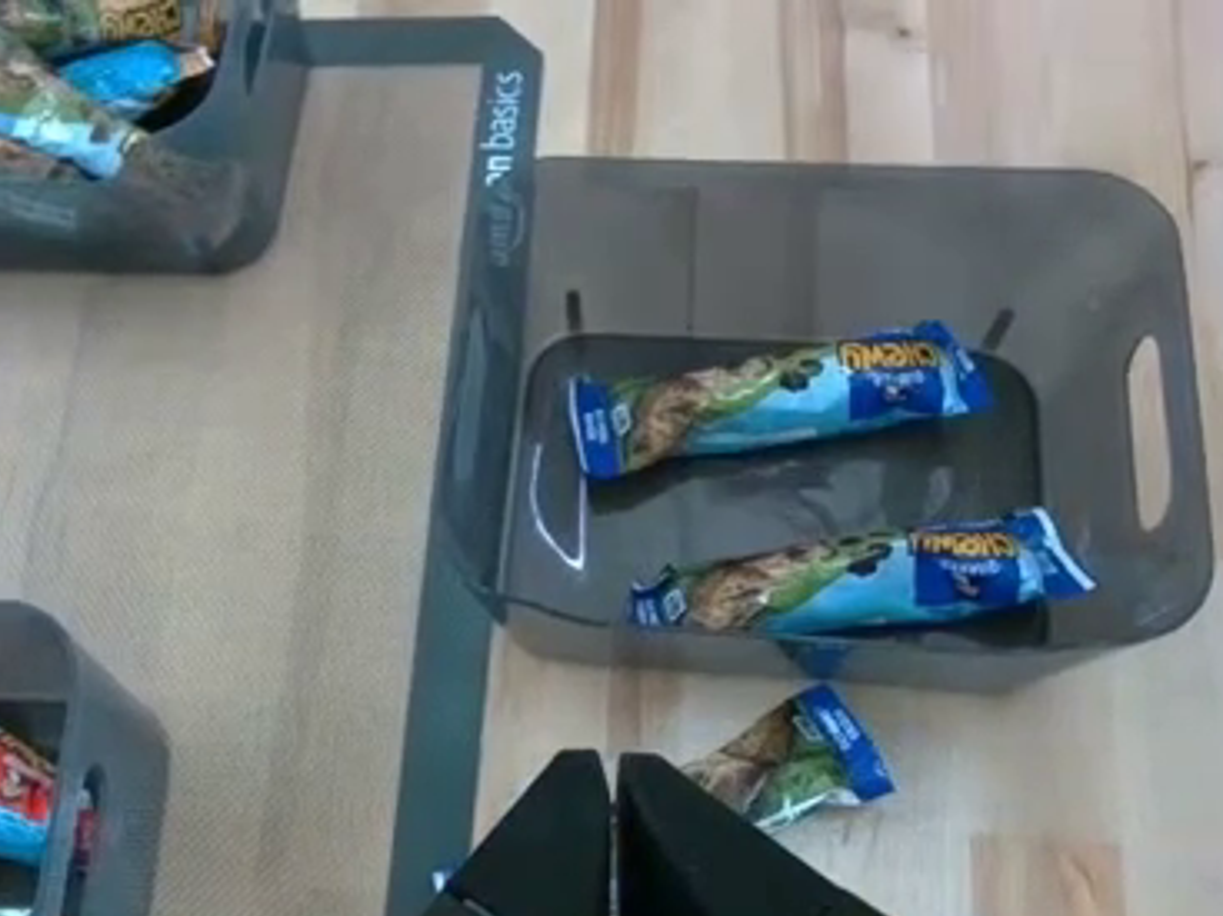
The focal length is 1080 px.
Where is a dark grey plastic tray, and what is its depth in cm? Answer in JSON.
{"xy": [704, 261], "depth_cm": 33.8}
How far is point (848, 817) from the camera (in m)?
0.328
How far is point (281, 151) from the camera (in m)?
0.412
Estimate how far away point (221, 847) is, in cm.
34.3
